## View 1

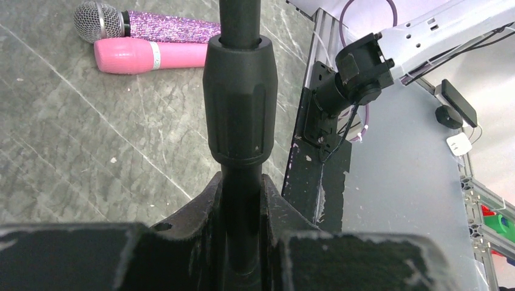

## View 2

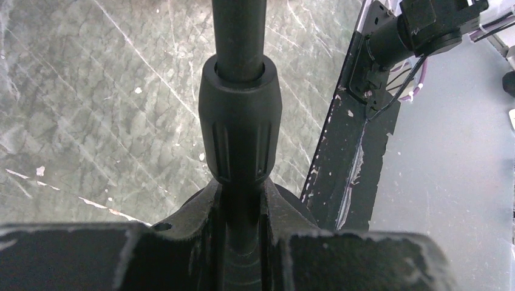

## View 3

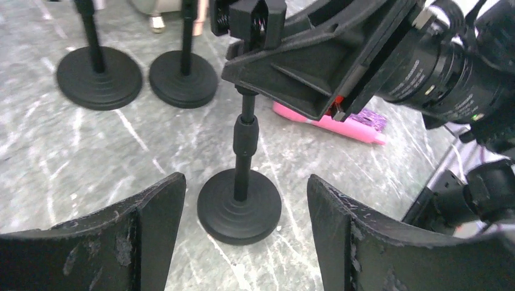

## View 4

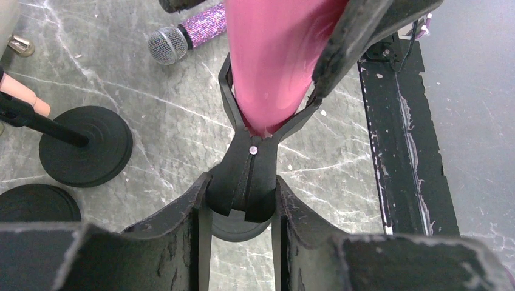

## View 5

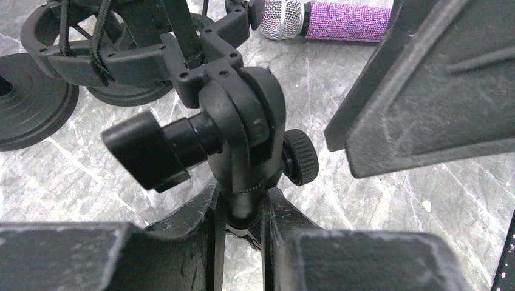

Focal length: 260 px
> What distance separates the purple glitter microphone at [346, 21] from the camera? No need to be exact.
305 mm
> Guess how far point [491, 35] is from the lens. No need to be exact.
57 mm
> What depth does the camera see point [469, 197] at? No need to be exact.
258 mm
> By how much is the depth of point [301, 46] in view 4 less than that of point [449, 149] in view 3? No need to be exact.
511 mm
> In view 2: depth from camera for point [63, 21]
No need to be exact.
251 mm
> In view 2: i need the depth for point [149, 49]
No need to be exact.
282 mm
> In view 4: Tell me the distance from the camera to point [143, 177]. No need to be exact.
355 mm
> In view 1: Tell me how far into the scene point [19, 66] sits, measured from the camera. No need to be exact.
289 mm
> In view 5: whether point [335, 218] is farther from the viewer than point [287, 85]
no
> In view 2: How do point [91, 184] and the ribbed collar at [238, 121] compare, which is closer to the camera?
the ribbed collar at [238, 121]
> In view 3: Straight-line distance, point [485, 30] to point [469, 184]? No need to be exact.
343 mm
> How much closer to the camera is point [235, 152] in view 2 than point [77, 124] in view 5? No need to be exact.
174 mm
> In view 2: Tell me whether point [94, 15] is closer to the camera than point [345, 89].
yes
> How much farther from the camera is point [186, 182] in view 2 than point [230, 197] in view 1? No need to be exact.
168 mm
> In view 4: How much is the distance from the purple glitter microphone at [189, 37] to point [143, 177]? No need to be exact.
210 mm
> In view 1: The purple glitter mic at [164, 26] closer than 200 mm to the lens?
no
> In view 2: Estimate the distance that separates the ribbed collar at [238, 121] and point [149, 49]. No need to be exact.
247 mm
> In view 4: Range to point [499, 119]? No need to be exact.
460 mm
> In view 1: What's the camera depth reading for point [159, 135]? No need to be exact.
336 mm
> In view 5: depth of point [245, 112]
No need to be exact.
71 mm
